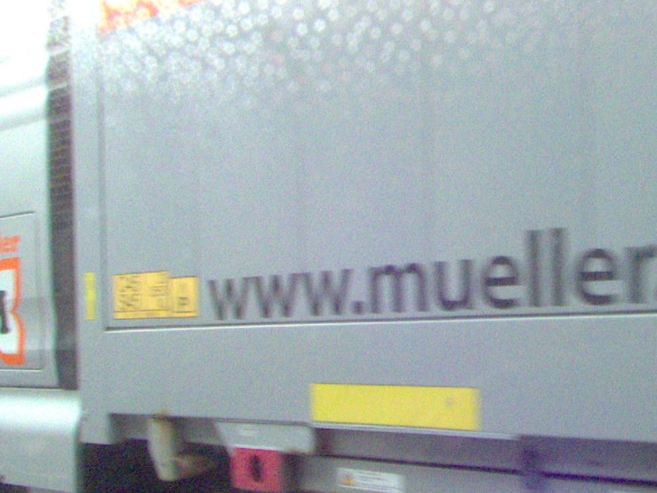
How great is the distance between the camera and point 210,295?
90.1 inches

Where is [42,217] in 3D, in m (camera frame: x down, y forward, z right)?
(-0.09, 2.88, -0.99)

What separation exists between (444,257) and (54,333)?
1.73 meters

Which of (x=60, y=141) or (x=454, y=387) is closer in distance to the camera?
(x=454, y=387)

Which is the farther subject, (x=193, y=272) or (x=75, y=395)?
(x=75, y=395)

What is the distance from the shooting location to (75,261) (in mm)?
2641

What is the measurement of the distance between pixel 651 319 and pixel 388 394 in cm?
63

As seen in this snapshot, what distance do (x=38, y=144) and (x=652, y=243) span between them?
2.21 m

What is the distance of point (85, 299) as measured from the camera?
8.63 feet

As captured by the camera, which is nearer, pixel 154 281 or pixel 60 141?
pixel 154 281

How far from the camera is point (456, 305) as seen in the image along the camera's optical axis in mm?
1810

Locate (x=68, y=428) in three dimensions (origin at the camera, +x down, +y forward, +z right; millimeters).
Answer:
(594, 2683, -865)

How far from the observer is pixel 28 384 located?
110 inches

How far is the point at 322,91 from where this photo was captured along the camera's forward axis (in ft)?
6.86

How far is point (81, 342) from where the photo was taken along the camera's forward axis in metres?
2.65

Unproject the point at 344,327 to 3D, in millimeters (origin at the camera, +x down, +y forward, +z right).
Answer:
(200, 1990, 45)

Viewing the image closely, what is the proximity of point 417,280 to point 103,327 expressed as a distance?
1292mm

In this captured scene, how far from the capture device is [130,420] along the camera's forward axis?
2432 millimetres

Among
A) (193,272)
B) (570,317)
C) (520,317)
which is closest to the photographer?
(570,317)

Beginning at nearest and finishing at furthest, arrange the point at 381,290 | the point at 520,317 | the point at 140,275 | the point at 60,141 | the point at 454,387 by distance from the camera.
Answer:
the point at 520,317 → the point at 454,387 → the point at 381,290 → the point at 140,275 → the point at 60,141

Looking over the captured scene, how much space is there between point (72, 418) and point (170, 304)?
61 centimetres

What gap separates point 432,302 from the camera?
182cm

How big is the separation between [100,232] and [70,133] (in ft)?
1.11
